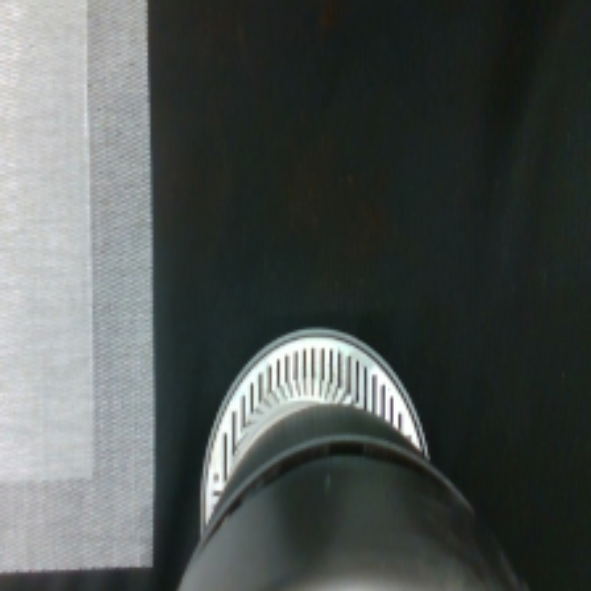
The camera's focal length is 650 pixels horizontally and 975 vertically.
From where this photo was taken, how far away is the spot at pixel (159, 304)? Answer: 446 mm
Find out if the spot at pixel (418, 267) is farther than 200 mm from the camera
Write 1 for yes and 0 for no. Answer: 1
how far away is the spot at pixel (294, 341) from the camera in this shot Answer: 423 mm
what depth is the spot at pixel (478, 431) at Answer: 444 mm
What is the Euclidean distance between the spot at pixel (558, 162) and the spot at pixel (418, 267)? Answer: 107 mm
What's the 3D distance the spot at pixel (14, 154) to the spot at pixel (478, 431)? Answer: 341 mm
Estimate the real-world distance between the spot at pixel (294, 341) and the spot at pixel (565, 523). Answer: 203 mm
